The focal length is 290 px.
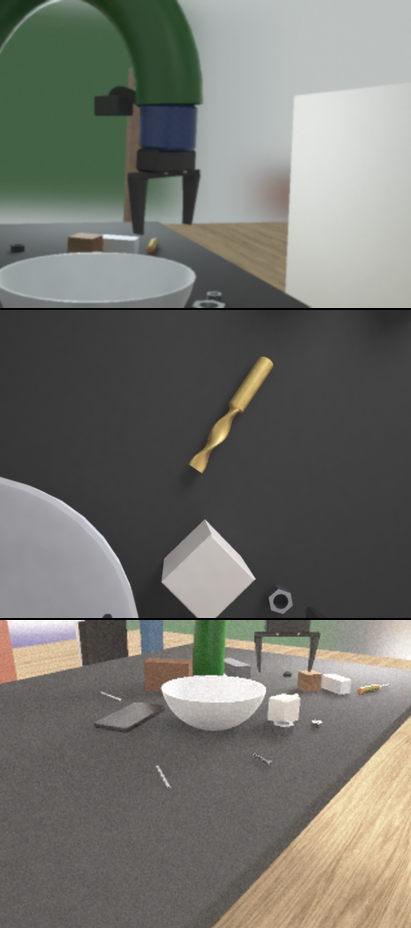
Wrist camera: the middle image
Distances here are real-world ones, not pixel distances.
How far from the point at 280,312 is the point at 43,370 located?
175 millimetres

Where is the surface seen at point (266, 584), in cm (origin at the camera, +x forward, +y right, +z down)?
(21.9, 4.5, 9.0)

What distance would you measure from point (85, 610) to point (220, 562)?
0.353ft

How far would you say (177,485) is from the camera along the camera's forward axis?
21.1cm

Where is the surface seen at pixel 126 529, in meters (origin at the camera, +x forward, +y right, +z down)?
(0.207, -0.058, 0.047)

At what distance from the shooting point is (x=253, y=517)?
0.711ft

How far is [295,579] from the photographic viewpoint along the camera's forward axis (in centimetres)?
22.1

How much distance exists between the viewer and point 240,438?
0.215m

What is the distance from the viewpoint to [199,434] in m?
0.212

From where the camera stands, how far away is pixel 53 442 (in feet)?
0.659

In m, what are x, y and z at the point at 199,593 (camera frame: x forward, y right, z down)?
(0.171, -0.004, 0.076)

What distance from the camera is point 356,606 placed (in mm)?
226

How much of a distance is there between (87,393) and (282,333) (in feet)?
0.483

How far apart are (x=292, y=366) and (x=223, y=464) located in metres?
0.088

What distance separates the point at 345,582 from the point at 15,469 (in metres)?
0.256

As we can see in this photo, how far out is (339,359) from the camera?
0.221 metres

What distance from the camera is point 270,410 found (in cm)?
21.6
